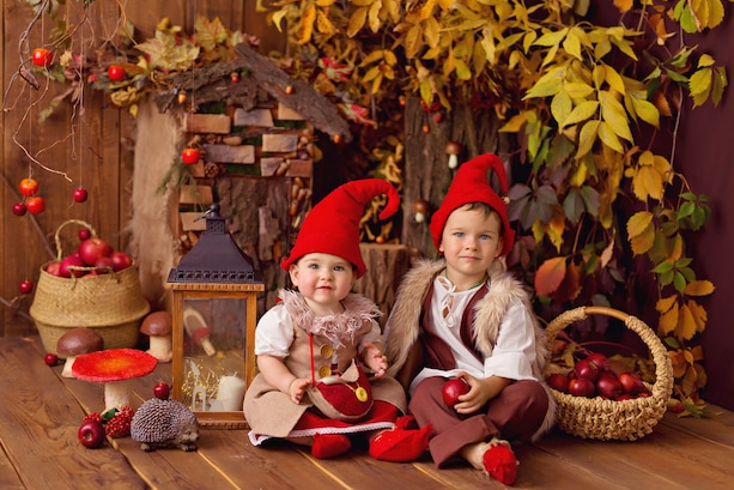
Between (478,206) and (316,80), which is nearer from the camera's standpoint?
(478,206)

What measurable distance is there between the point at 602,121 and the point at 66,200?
2.05 m

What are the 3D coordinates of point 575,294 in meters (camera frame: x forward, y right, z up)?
(3.15, 0.71, -0.17)

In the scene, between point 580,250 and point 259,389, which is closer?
point 259,389

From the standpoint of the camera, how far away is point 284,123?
335cm

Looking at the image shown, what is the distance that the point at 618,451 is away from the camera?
2.52 meters

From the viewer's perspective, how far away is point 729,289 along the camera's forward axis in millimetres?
2893

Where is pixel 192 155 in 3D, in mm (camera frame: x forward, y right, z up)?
(3190, -606, 311)

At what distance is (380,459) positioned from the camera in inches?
93.5

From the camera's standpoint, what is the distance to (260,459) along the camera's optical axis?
2.35 meters

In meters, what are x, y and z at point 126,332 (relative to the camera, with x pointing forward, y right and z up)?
(3.34, -0.87, -0.32)

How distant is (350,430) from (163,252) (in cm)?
132

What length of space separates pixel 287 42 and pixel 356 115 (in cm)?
58

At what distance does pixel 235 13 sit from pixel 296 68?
455 mm

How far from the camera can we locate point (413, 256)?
3430 mm

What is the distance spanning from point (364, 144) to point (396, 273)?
64 cm

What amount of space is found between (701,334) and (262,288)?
4.78 ft

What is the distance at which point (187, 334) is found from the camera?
2.57m

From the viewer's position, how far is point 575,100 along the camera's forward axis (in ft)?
9.25

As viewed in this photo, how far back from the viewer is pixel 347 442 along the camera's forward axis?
94.3 inches
